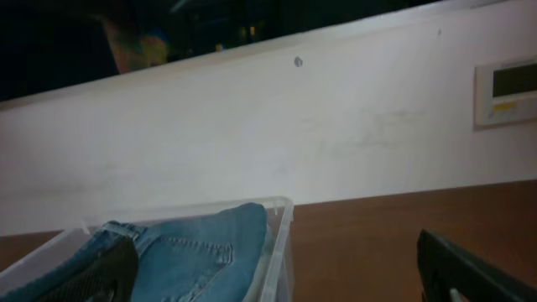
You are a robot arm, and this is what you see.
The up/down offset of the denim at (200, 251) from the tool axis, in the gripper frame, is 0.203 m down.
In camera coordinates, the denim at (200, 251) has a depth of 0.364 m.
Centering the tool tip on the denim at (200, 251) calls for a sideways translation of 0.090 m to the left.
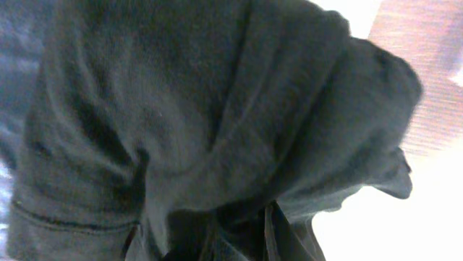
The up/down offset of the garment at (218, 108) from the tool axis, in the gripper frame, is 0.038 m up.
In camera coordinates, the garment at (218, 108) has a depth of 0.099 m.
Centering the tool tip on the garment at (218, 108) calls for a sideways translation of 0.005 m to the left.
